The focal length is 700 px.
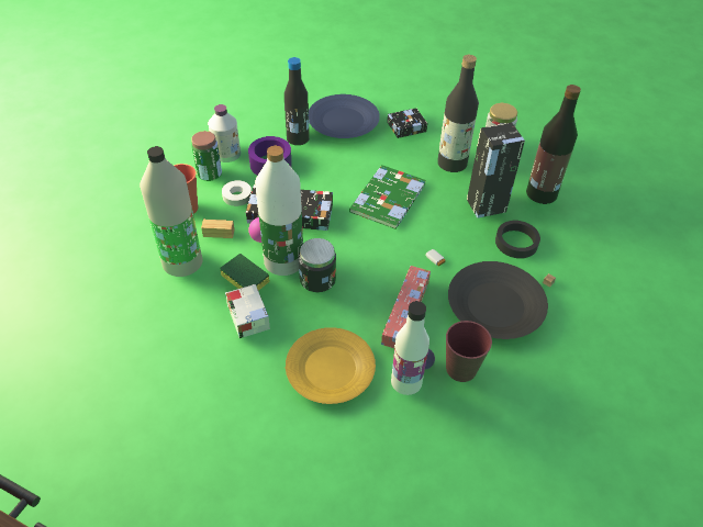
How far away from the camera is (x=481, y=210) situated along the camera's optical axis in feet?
5.332

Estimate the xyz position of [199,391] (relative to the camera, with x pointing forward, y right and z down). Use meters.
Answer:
(1.321, -0.288, 0.242)

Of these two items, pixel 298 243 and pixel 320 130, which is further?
pixel 320 130

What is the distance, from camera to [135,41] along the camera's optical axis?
212.1 cm

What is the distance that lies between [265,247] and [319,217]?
0.169 meters

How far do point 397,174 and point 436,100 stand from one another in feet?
1.147

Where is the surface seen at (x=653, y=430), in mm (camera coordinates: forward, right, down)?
(1285, 555, 308)

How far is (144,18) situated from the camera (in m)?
2.210

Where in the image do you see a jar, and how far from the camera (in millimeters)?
(207, 156), 1647 millimeters

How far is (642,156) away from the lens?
5.921 ft

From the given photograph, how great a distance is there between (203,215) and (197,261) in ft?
0.545

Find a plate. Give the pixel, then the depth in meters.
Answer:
(330,366), 1.359 meters

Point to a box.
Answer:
(494, 169)

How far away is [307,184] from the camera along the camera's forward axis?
1709mm

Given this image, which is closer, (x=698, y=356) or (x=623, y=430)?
(x=623, y=430)

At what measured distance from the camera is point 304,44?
2.126 m

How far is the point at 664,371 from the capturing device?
1370mm

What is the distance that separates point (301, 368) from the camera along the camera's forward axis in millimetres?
1351

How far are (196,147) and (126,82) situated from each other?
1.638 ft

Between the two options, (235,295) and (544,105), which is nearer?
(235,295)
